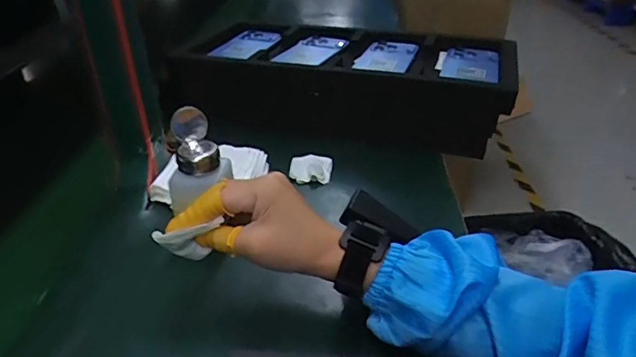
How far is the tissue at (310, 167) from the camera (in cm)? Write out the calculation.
Opposite edges: (289, 169), (332, 169)
Actual size ≈ 5.4 cm
Apparent size = 332 − 289 = 43 px
Focal length ≈ 490 px
Depth = focal length × actual size / apparent size = 490 × 5.4 / 43 = 61.5 cm
